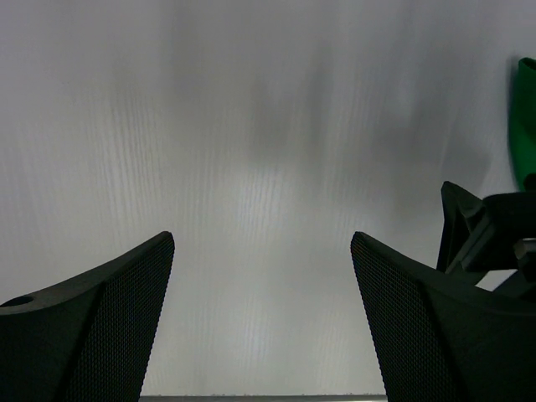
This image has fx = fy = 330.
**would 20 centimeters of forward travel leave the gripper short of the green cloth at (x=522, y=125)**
no

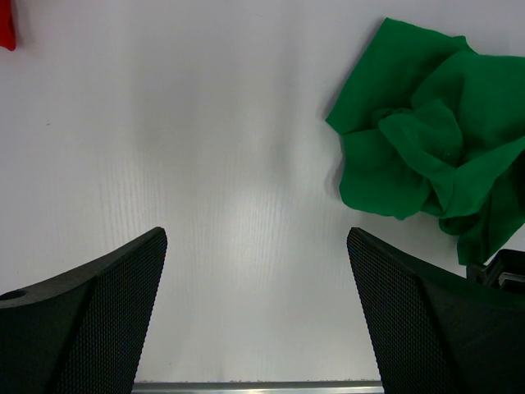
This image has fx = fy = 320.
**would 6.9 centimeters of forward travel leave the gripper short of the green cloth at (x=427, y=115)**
yes

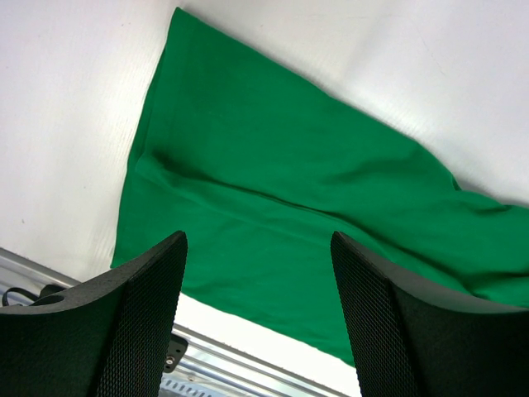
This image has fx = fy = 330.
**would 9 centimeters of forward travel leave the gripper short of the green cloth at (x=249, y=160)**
yes

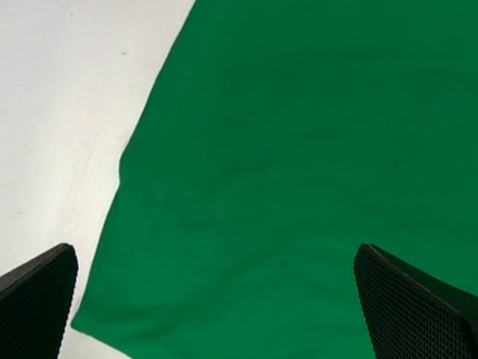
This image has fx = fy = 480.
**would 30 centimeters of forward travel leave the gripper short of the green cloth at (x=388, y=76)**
no

